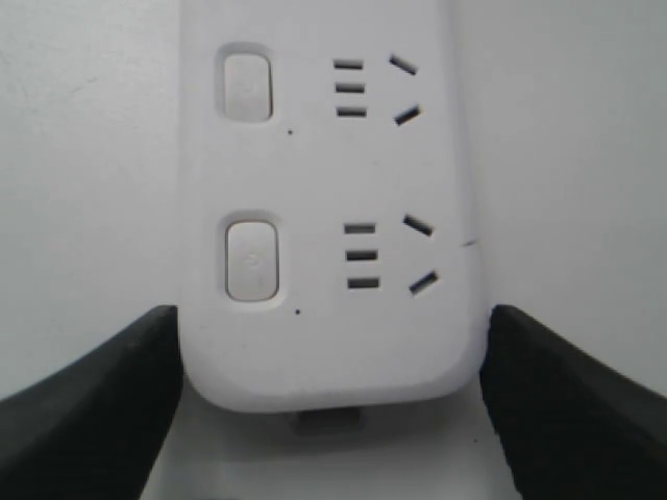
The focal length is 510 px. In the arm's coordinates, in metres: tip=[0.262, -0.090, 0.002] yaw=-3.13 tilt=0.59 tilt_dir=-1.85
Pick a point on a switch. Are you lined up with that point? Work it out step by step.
Switch: at (251, 240)
Going straight down, the gripper lands at: (338, 363)
Offset right in the image ≈ -0.022 m
Offset up in the image ≈ 0.027 m
Image right, in the arm's axes = (cos(yaw), sin(yaw)) = (cos(-3.13), sin(-3.13)) = (-1.000, -0.012)
Image up, in the arm's axes = (-sin(yaw), cos(yaw)) = (0.012, -1.000)
Move = offset right × image right + offset up × image up = -0.022 × (-1.000, -0.012) + 0.027 × (0.012, -1.000) = (0.022, -0.027) m
New position = tip + move = (0.262, -0.090) + (0.022, -0.027) = (0.284, -0.117) m
Length of the move = √(0.022² + (-0.027)²) = 0.035 m
Lined up (within 0.02 m)? 0.035 ≥ 0.02, so no
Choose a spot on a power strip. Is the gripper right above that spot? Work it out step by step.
Power strip: at (331, 280)
Going straight down, the gripper lands at: (338, 363)
Offset right in the image ≈ -0.004 m
Offset up in the image ≈ 0.019 m
Image right, in the arm's axes = (cos(yaw), sin(yaw)) = (cos(-3.13), sin(-3.13)) = (-1.000, -0.012)
Image up, in the arm's axes = (-sin(yaw), cos(yaw)) = (0.012, -1.000)
Move = offset right × image right + offset up × image up = -0.004 × (-1.000, -0.012) + 0.019 × (0.012, -1.000) = (0.004, -0.019) m
New position = tip + move = (0.262, -0.090) + (0.004, -0.019) = (0.266, -0.109) m
Length of the move = √(0.004² + (-0.019)²) = 0.019 m
Lined up (within 0.02 m)? 0.019 < 0.02, so yes
